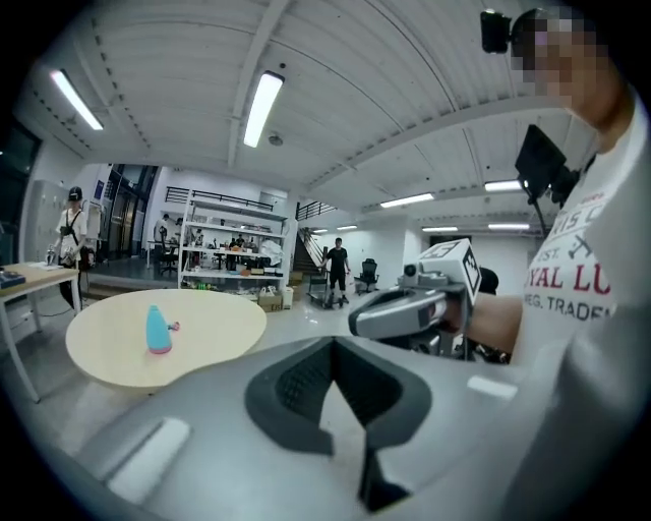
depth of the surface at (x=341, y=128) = 1.8 m
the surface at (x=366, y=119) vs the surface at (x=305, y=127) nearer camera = The surface at (x=366, y=119)
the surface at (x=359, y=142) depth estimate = 2.0 m
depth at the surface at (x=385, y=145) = 1.9 m
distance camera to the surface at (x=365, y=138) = 1.9 m
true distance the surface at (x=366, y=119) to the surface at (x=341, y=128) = 0.4 m
